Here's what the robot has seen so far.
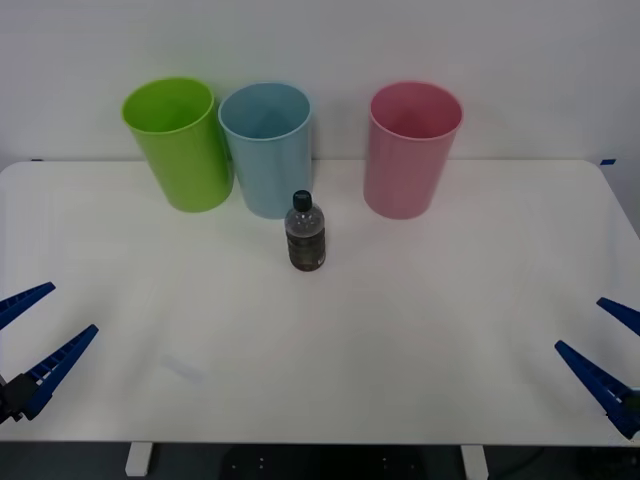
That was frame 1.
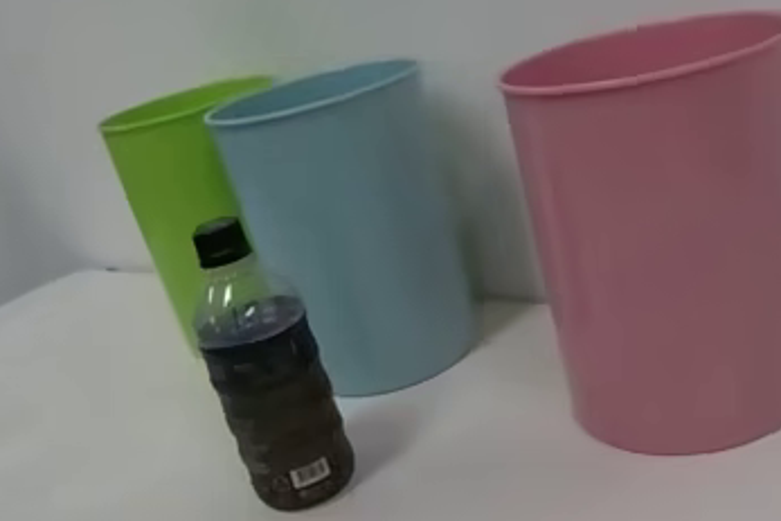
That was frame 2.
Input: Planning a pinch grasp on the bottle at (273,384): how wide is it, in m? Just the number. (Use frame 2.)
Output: 0.065
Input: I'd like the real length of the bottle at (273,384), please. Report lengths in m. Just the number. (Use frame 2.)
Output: 0.184
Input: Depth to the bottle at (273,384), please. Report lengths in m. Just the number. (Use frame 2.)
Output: 0.520
